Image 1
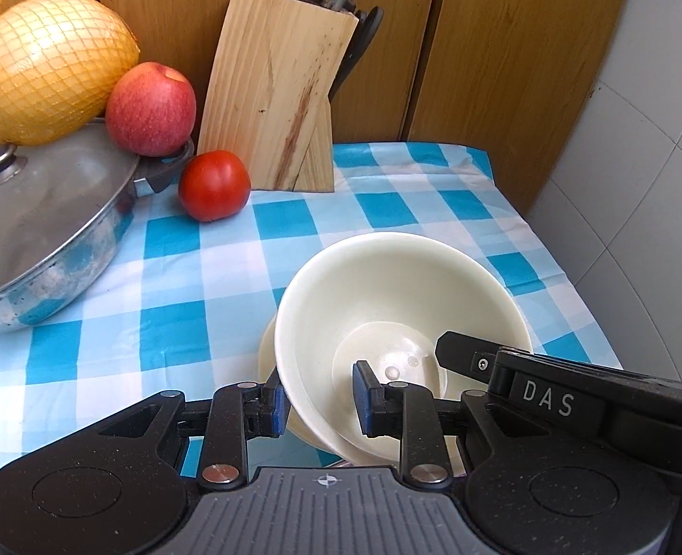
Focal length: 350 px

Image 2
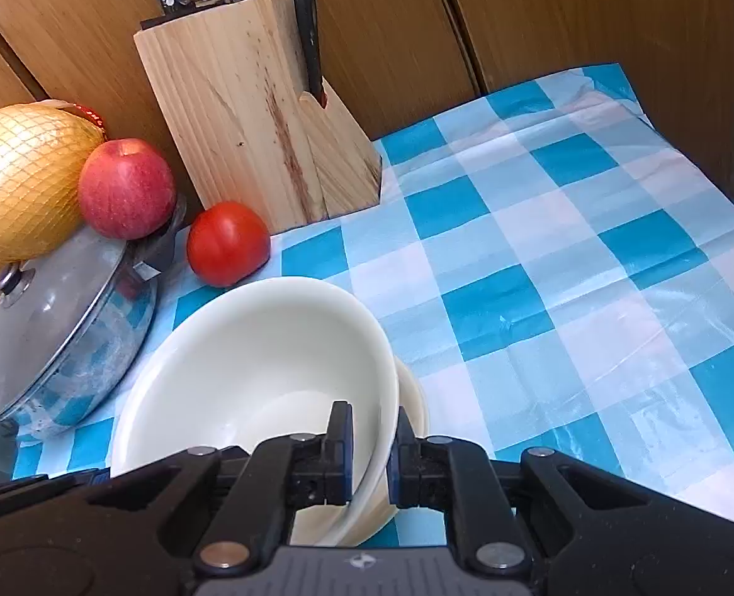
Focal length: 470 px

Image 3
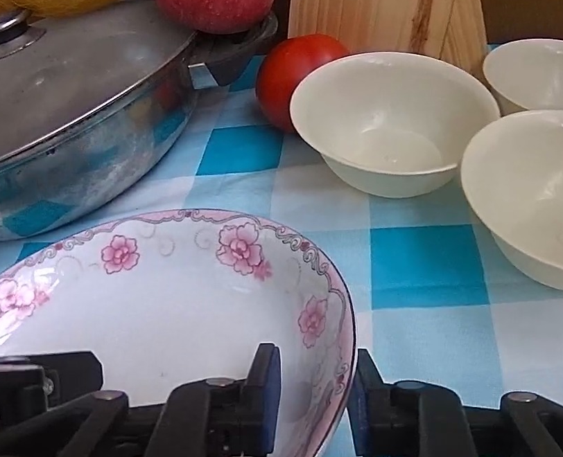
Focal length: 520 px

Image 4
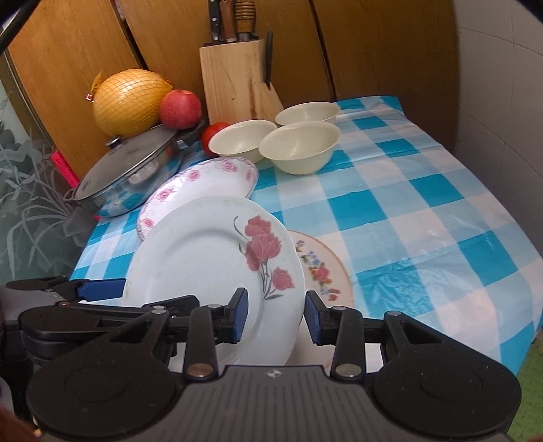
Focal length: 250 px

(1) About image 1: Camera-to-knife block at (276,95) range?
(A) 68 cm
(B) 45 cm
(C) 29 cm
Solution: C
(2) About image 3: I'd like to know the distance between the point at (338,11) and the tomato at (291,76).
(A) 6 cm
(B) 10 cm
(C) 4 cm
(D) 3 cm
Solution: A
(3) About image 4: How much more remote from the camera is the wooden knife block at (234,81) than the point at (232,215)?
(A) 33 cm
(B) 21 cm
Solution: B
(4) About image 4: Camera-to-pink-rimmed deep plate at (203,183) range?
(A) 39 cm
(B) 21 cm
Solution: A
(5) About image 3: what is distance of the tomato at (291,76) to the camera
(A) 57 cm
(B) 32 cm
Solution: B
